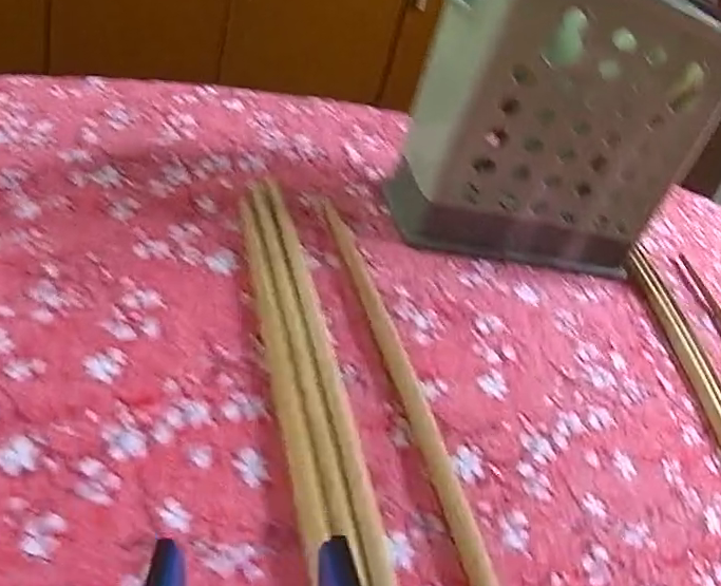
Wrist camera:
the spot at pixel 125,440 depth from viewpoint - 16.6 centimetres
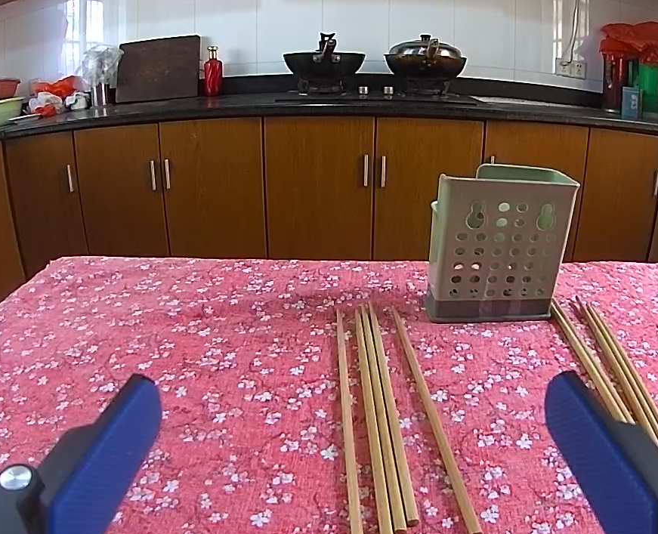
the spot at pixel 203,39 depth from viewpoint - 192.0 centimetres
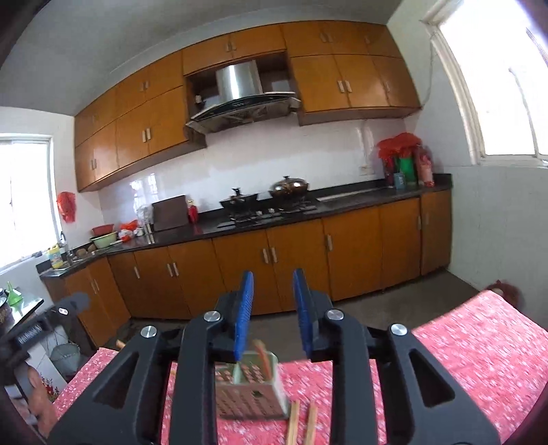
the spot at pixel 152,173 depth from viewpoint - 194.7 centimetres
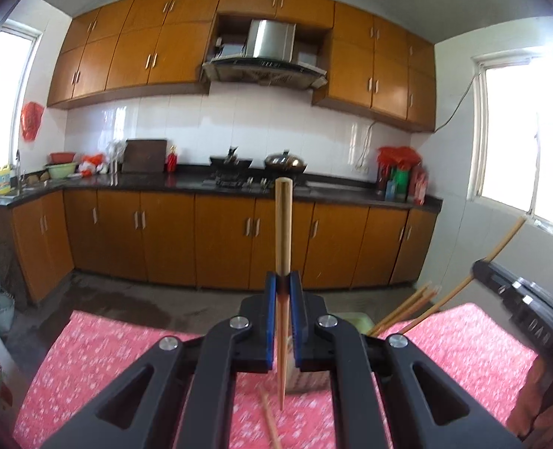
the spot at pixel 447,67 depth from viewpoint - 127.2 centimetres
